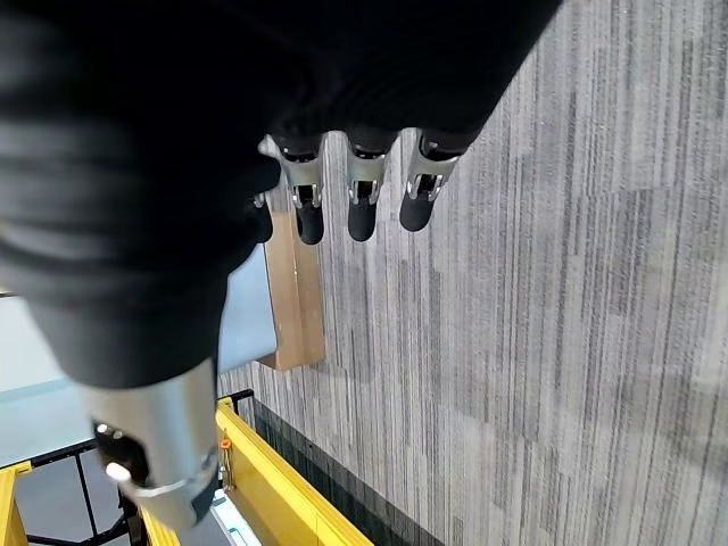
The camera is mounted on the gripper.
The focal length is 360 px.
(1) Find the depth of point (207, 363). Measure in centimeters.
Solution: approximately 6.6cm
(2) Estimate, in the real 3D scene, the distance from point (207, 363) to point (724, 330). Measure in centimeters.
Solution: approximately 58.8cm
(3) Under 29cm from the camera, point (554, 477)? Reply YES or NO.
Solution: NO
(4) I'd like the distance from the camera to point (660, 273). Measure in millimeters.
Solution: approximately 453mm
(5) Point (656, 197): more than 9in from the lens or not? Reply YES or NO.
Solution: YES
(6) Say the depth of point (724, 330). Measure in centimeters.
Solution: approximately 41.8cm
